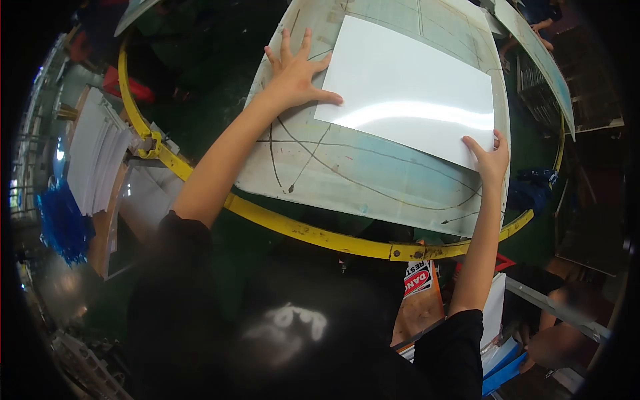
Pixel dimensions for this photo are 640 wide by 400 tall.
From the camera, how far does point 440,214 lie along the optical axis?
13.29 inches

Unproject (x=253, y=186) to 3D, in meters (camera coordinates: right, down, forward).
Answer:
(-0.111, -0.028, 0.307)

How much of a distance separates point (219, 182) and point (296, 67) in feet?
0.649

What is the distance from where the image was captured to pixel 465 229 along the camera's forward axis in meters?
0.342

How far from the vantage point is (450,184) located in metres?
0.331

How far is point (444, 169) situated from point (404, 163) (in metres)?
0.087

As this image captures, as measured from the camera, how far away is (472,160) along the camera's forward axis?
30.5cm

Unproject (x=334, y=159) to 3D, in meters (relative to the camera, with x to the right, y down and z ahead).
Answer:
(0.017, -0.069, 0.314)

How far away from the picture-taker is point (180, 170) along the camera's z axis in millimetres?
434

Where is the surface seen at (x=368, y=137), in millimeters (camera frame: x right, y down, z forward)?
(72, -107, 316)

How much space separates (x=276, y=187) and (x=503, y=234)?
0.753 metres

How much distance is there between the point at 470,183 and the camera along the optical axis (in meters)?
0.337

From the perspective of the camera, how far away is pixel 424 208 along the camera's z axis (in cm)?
33.5

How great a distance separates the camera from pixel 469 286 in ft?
0.871

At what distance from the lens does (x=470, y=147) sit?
301 mm
